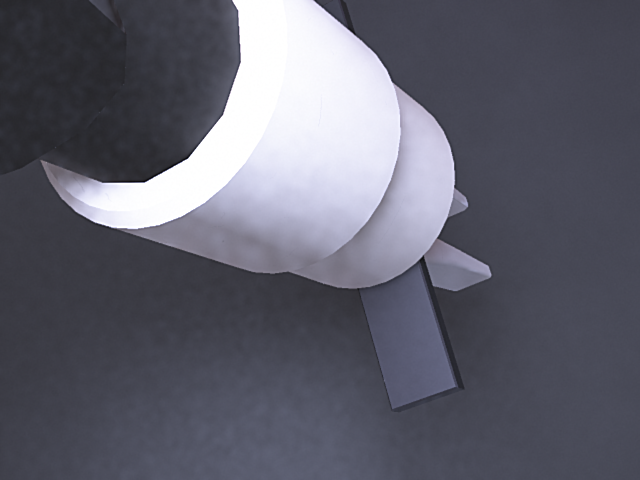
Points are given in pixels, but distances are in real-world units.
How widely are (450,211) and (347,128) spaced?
15.6cm

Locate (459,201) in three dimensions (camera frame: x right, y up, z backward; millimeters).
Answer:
(51, 14, -356)

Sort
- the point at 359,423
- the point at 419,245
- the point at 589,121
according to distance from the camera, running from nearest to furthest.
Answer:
the point at 419,245 → the point at 359,423 → the point at 589,121

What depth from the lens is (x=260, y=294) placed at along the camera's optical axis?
0.495m

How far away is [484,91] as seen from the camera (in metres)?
0.524

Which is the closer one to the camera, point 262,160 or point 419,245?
point 262,160

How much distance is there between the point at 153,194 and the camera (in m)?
0.195

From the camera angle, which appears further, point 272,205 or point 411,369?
point 411,369

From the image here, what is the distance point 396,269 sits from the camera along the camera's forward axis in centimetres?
27.4

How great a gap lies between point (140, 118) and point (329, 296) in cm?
32.5

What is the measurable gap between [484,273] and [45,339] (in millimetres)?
246

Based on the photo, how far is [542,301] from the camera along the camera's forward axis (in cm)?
49.6

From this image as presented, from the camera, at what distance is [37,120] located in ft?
0.503

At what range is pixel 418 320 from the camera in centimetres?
27.6

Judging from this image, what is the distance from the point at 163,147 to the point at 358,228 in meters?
0.065

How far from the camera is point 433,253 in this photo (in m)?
0.300

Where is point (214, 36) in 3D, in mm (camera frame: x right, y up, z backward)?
(-20, 39, -184)

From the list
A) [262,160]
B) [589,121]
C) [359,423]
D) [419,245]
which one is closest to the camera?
[262,160]

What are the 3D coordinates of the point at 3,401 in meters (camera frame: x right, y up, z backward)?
(-0.157, -0.080, -0.480)

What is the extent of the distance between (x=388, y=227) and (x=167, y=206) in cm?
7.5

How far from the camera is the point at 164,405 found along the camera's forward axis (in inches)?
18.92
